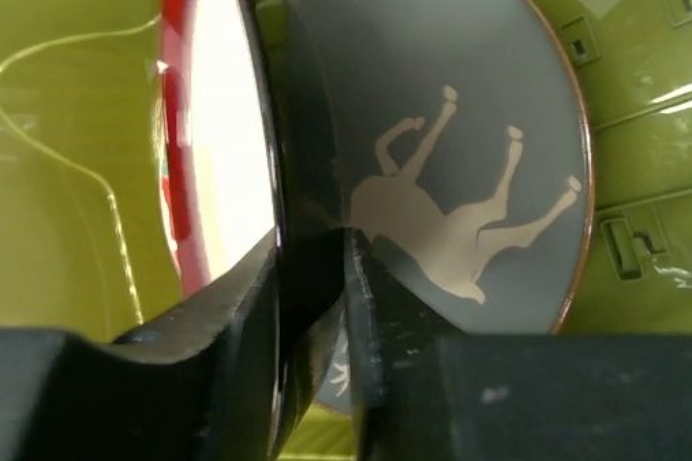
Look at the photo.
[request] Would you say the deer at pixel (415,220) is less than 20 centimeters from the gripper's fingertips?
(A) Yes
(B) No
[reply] (A) Yes
